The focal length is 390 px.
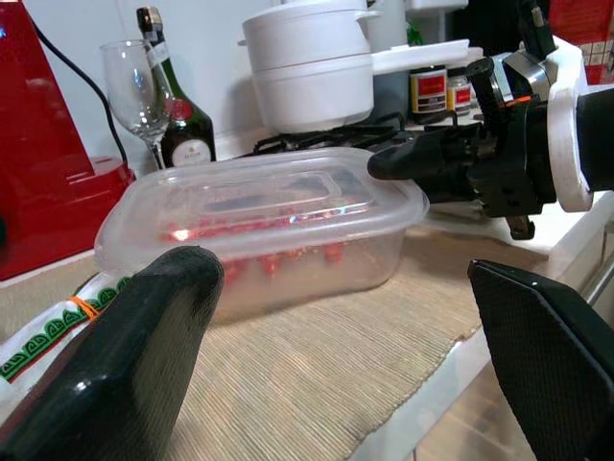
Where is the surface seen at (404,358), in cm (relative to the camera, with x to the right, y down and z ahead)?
(4.5, 6.0, 18.4)

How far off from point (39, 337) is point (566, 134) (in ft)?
0.886

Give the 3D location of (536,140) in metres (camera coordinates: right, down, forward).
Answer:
(0.104, -0.041, 0.179)

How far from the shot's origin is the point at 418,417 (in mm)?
174

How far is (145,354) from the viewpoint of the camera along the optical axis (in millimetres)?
59

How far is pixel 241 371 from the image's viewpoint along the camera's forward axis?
0.635 feet

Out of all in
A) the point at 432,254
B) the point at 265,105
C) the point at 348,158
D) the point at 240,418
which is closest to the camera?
the point at 240,418

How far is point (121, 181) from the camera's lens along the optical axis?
421 mm

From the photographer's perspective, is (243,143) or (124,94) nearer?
(124,94)

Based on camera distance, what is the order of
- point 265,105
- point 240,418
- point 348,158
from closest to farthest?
1. point 240,418
2. point 348,158
3. point 265,105

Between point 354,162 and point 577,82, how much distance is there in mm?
159

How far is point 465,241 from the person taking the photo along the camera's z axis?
0.915ft

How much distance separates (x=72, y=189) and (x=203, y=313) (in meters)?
0.368

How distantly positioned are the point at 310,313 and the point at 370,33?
1.645ft

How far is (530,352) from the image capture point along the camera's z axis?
7.4cm

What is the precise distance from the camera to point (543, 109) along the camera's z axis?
182 mm

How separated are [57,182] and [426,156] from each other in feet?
1.146

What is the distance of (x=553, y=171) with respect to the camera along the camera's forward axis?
0.172m

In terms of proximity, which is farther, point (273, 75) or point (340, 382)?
point (273, 75)

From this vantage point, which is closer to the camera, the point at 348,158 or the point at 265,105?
the point at 348,158

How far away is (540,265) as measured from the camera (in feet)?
0.793

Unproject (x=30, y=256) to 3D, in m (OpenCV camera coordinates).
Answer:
(-0.261, 0.025, 0.364)

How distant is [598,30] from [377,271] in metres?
0.809
